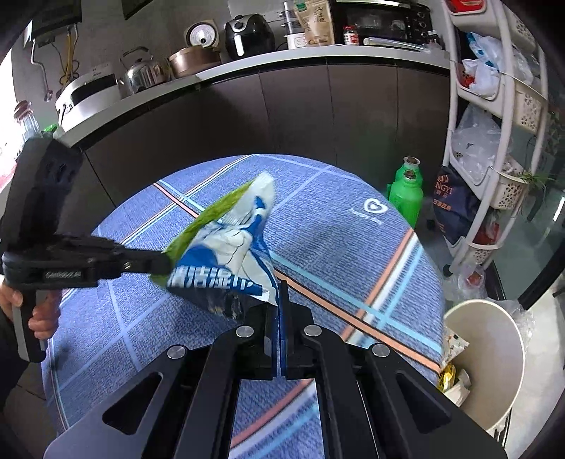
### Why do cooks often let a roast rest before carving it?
So it keeps more of its juices

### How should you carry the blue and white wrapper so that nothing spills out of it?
Keep a steady grip on it and move it slowly without tipping its open end downward.

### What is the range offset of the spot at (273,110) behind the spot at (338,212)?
66.8 cm

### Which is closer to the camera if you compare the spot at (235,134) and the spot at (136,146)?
the spot at (136,146)

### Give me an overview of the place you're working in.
This is a kitchen with a table covered by a blue cloth with striped lines, and a curved counter behind it holding kettles, a pot and other appliances. On the right there is a white rack of baskets filled with bags, with a pale bin holding some rubbish below it. A person's hand is visible at the left, holding a black device.

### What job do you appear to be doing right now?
I seem to be picking up a crumpled wrapper from the table, perhaps to throw it away.

